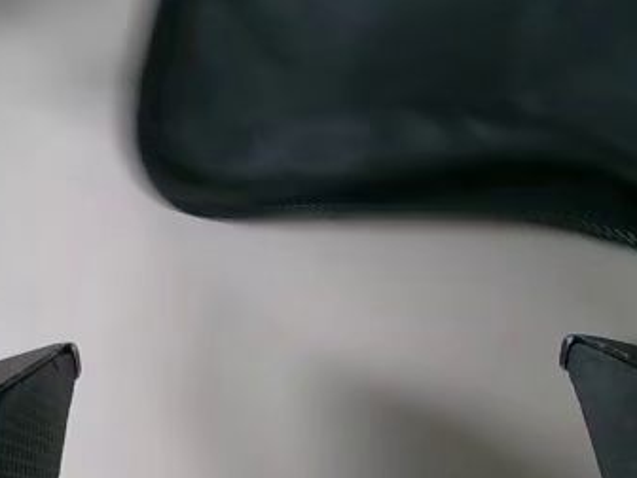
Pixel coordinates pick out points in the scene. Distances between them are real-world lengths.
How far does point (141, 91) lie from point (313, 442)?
0.116 meters

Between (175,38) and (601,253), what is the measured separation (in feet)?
0.436

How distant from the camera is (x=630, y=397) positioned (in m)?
0.090

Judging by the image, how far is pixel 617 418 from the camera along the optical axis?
94 mm

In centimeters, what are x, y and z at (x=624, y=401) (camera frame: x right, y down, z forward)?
(3.6, 1.9, 9.2)

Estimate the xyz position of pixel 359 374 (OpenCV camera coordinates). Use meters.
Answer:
(0.008, 0.027, 0.149)

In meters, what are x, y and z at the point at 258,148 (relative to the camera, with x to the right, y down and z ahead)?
(-0.015, -0.022, 0.188)

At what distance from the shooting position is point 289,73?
0.197 meters

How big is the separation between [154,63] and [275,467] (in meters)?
0.125

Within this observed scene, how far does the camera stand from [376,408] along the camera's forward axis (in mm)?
143

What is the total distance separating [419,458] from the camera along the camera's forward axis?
135 millimetres

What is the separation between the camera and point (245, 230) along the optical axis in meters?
0.179

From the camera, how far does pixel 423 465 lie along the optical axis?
5.25 inches

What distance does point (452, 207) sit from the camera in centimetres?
16.0

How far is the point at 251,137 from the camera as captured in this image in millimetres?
191

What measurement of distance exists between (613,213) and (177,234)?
0.098m
